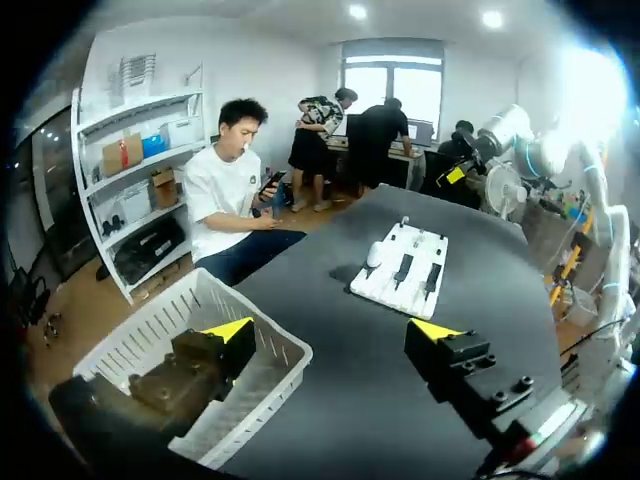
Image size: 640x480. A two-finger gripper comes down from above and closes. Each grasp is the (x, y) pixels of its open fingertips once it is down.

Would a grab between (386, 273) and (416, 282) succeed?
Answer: Yes

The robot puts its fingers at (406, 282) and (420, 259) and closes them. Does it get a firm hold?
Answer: No

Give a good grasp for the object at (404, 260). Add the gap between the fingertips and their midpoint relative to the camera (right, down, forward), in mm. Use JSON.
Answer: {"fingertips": [[391, 274], [411, 281]], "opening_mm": 40, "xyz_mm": [138, 64, 384]}

